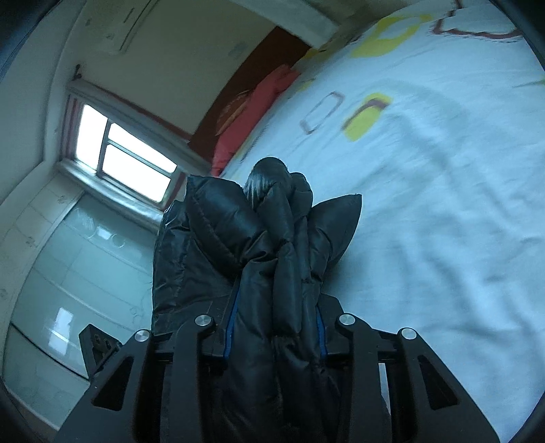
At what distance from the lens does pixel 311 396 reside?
6.1 centimetres

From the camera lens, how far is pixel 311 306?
0.273 feet

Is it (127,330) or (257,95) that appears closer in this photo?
(257,95)

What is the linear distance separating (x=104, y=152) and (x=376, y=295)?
2.982m

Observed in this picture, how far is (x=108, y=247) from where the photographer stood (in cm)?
190.7

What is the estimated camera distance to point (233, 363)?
64 millimetres

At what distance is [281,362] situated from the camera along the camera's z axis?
0.227 feet

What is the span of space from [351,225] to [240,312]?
0.299ft

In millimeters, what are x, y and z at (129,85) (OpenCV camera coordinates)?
(-1427, -1380, 1308)

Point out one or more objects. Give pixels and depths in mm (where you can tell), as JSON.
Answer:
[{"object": "jacket", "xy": [266, 239], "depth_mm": 100}, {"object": "window", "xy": [126, 160]}]

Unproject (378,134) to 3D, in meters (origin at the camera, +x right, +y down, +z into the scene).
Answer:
(0.116, -0.104, 0.200)

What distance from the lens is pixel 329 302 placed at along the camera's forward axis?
9.1 cm

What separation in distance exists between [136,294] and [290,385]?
2.465 meters

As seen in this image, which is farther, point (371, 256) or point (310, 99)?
point (310, 99)

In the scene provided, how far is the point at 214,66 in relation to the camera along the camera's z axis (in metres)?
1.341

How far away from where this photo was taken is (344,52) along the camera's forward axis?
489 millimetres

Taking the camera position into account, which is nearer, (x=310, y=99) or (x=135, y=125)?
(x=310, y=99)

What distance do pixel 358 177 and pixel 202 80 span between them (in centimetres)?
187.8
